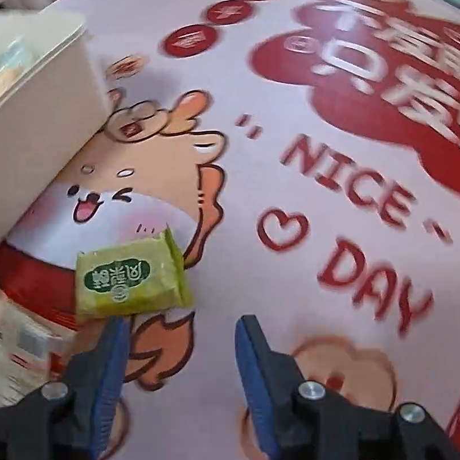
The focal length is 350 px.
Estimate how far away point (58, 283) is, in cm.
21.0
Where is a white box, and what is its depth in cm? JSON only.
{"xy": [45, 138], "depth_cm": 21.7}
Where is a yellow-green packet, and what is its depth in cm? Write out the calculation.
Position in the image: (134, 277)
Edges: (75, 281), (182, 266)
Apparent size = sqrt((182 - 75)^2 + (281 - 266)^2) = 108 px
Physical size ≈ 6.1 cm
Distance = focal length * physical size / apparent size = 350 * 6.1 / 108 = 19.8 cm
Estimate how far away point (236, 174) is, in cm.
22.1
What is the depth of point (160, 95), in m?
0.269
